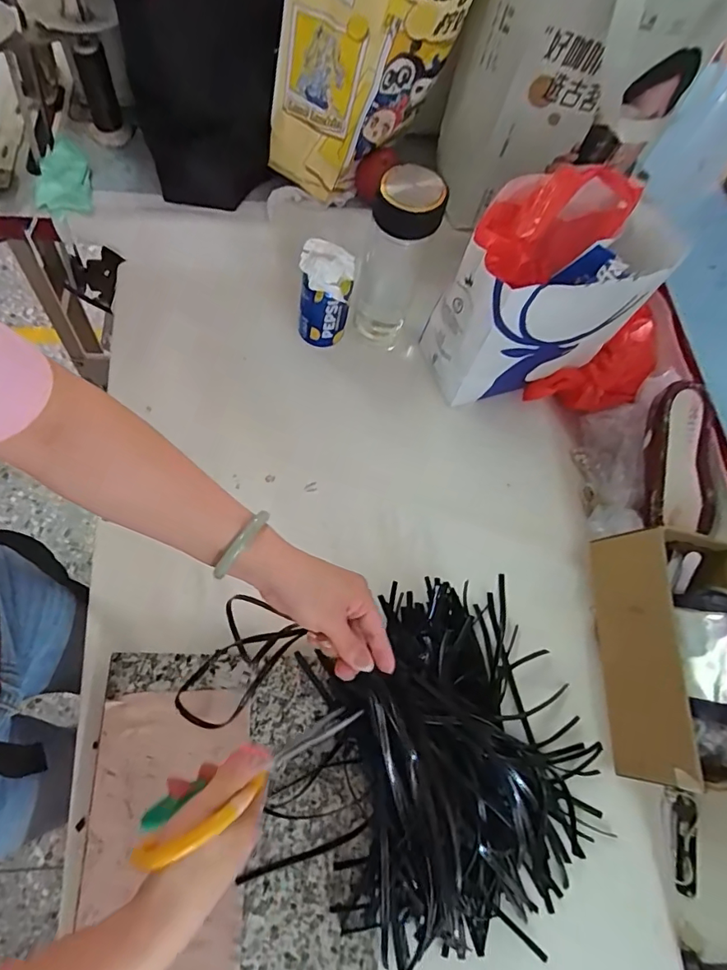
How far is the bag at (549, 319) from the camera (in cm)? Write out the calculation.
Edge pixels: (422, 333), (683, 258)
Physical size ≈ 33.1 cm
Size in the image = √((683 − 422)² + (333 − 258)²) = 272 px
Focal length ≈ 500 px
Distance = focal length × physical size / size in the image = 500 × 33.1 / 272 = 60.8 cm
